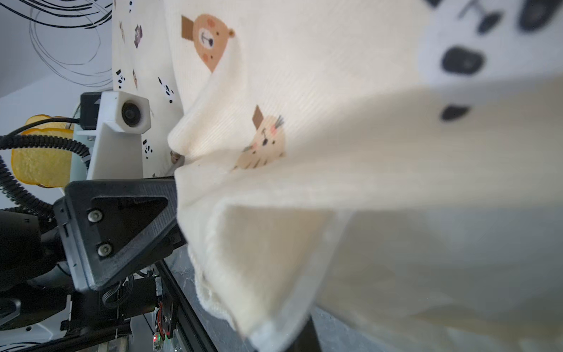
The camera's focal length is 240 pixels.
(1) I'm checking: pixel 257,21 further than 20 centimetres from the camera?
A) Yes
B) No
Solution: B)
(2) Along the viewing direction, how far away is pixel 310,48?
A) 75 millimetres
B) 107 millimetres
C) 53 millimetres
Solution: A)
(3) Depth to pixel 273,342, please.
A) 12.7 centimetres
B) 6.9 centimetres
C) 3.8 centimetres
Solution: B)
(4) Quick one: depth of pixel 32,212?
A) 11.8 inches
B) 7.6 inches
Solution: B)
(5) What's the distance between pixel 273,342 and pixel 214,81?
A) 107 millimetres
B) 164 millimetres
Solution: A)
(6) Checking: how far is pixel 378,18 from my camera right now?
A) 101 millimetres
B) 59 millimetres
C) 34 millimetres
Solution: B)
